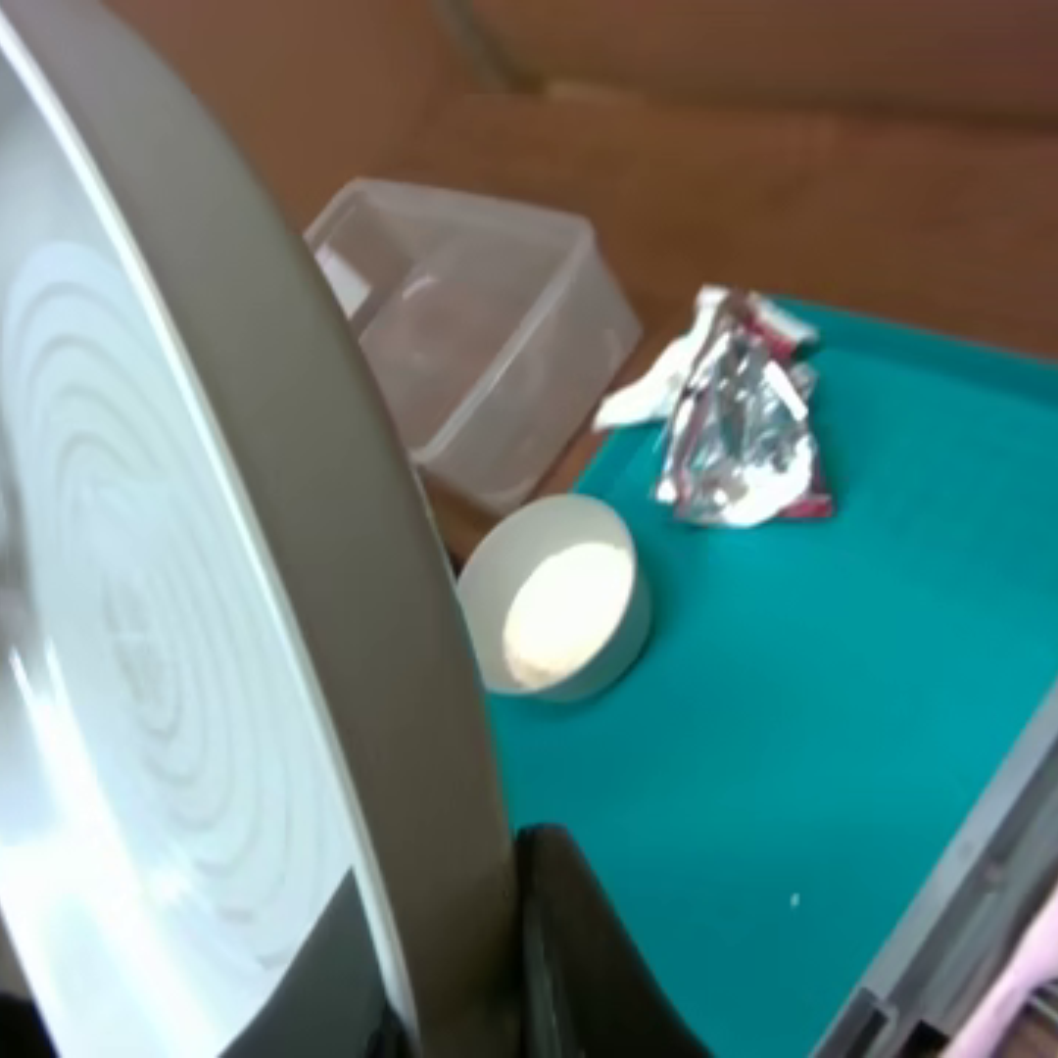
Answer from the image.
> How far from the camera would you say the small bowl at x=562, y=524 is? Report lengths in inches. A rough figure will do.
Approx. 22 in.
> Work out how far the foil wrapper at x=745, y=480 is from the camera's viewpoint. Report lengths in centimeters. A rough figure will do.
Approx. 51 cm.
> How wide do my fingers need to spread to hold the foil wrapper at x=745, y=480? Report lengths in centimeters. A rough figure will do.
Approx. 7 cm.
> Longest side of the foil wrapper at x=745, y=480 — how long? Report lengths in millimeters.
Approx. 121 mm.
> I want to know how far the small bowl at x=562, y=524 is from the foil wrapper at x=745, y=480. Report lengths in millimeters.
Approx. 109 mm.
